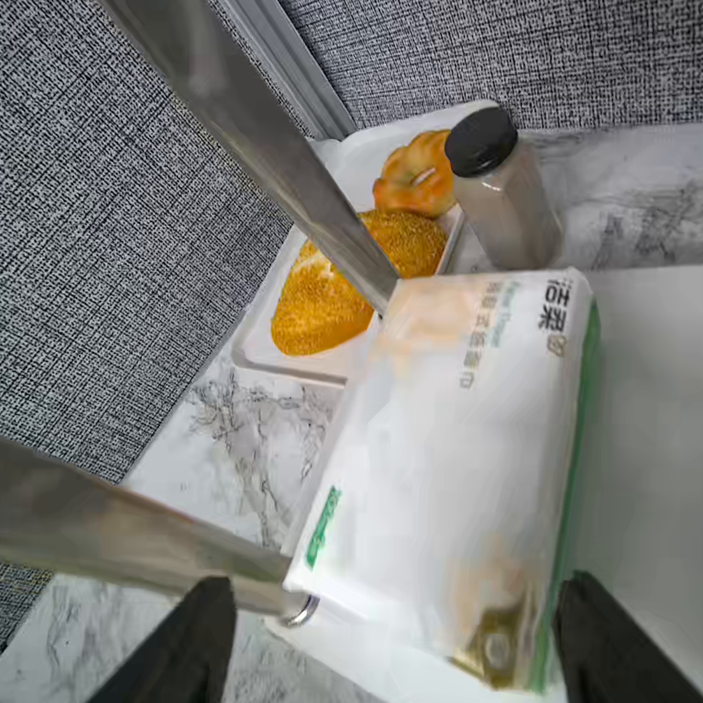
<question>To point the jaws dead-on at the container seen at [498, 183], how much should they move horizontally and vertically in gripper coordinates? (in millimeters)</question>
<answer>Right by 61 mm / up by 39 mm</answer>
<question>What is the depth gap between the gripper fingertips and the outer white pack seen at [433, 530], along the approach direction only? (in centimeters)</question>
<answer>About 5.0 cm</answer>
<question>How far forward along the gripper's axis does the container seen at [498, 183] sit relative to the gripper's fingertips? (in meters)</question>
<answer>About 0.235 m</answer>
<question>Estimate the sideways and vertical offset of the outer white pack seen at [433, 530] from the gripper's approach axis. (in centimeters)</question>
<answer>Right by 1.2 cm / down by 3.5 cm</answer>
